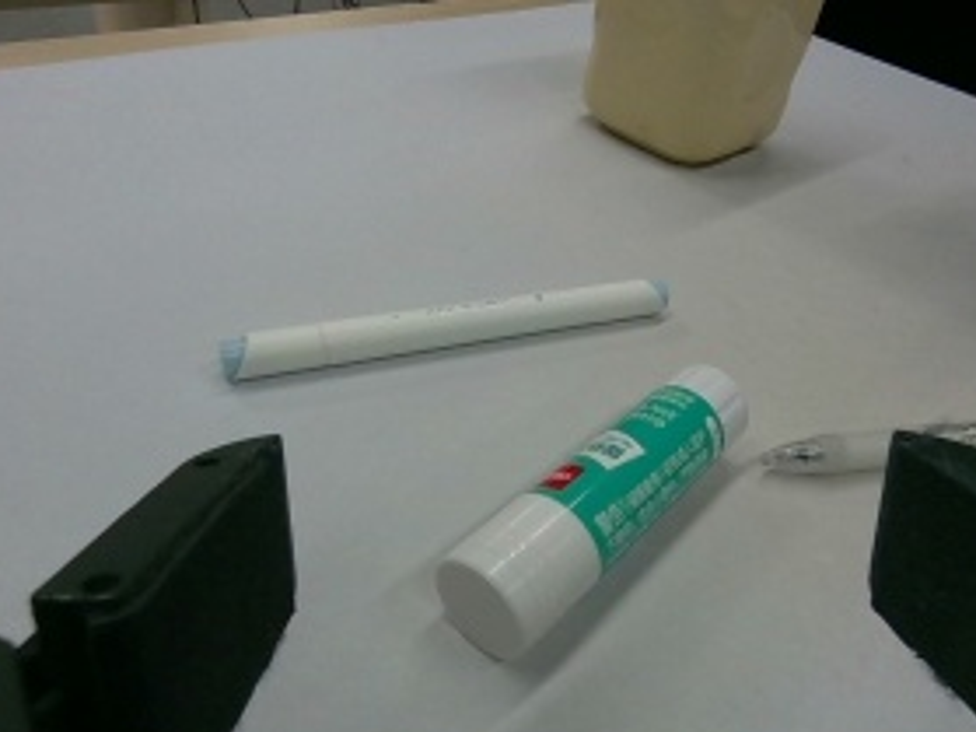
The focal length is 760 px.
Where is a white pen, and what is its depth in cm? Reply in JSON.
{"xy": [372, 337], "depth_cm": 22.5}
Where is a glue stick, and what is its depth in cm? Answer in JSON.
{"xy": [533, 558], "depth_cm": 15.7}
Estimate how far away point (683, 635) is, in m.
0.175
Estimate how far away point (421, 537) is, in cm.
18.6
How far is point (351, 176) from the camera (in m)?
0.319
